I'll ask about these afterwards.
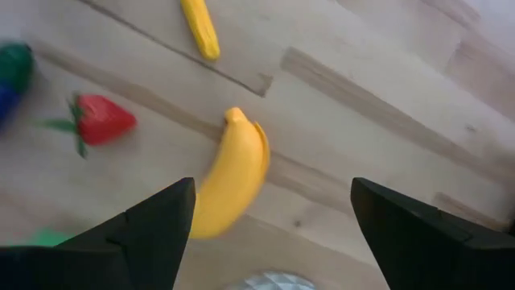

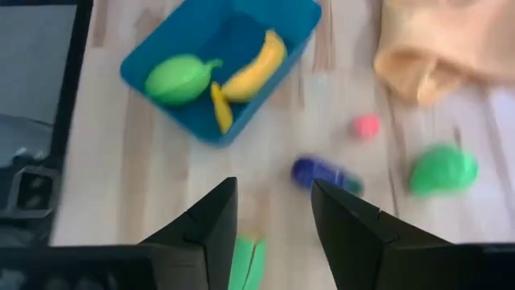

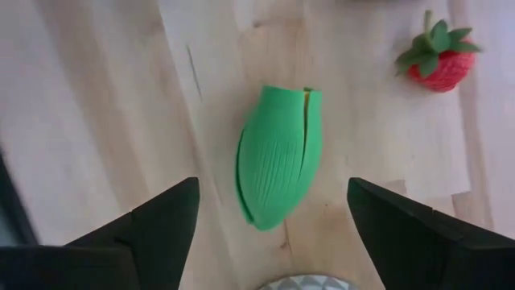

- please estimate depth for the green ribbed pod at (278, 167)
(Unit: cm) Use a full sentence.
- Along the camera's viewing axis, the green ribbed pod at (278, 167) is 14 centimetres out.
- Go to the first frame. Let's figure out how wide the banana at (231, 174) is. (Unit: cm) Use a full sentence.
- The estimated width of the banana at (231, 174) is 4 centimetres.
